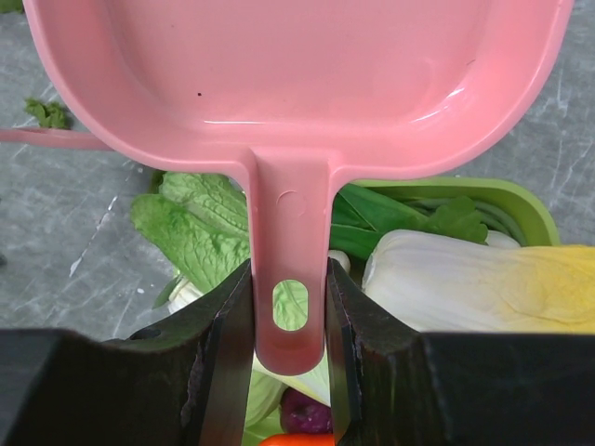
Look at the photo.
Operator: Quick one: depth of the surface at (145, 54)?
Options: 11.9 centimetres | 23.9 centimetres
Robot: 11.9 centimetres
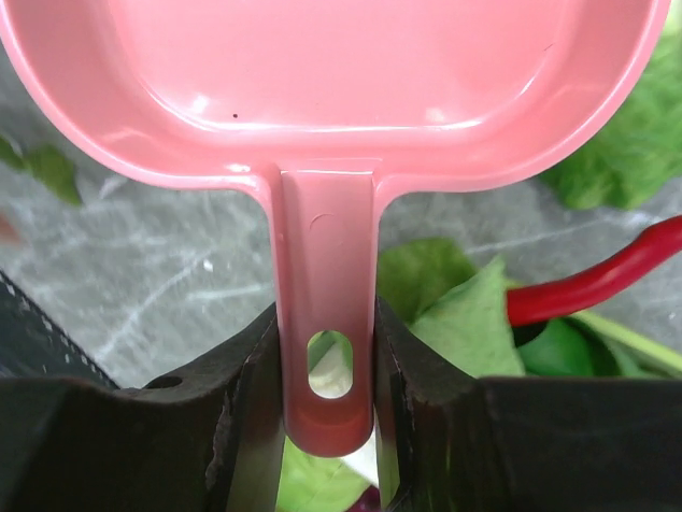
Operator: Quick one: depth of the surface at (625, 350)?
Options: 26.9 centimetres | 43.8 centimetres
Robot: 26.9 centimetres
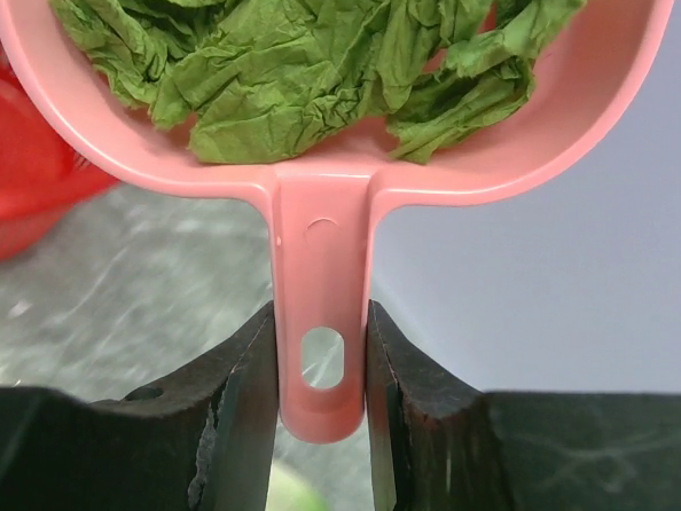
Operator: Quick one: depth of the surface at (480, 227)?
Options: 44.3 centimetres | 29.8 centimetres
Robot: 44.3 centimetres
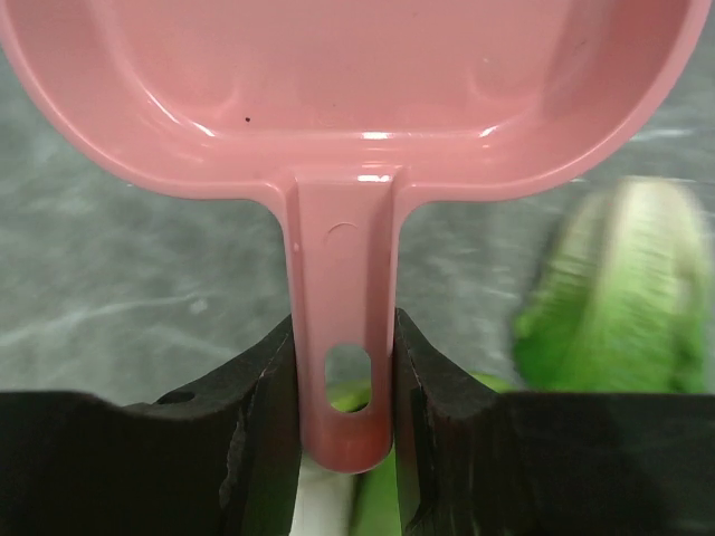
Operator: Quick one: depth of the surface at (56, 493)?
Options: 6.3 centimetres | 12.1 centimetres | 22.9 centimetres | 3.3 centimetres
Robot: 3.3 centimetres
